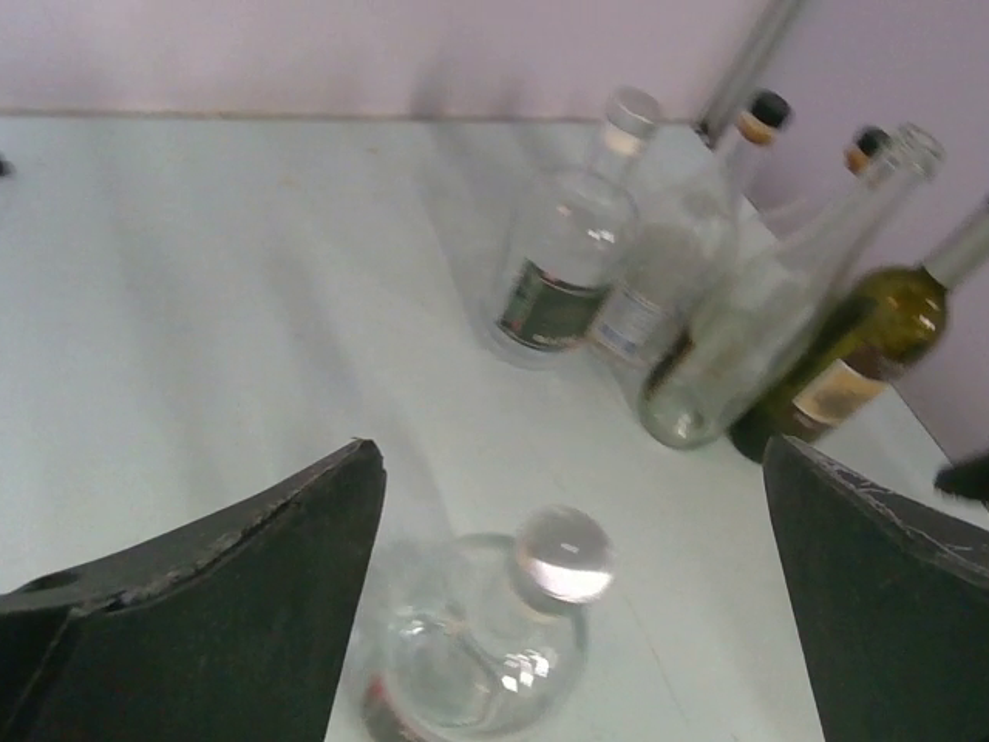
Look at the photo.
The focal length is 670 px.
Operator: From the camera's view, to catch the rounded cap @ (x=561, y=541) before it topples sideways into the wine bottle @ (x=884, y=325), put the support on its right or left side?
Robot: right
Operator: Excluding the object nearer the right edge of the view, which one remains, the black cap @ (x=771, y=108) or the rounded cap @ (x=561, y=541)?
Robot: the rounded cap
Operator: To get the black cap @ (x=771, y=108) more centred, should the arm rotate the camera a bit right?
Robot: yes
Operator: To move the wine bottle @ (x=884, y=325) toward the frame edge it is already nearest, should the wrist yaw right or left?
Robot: left
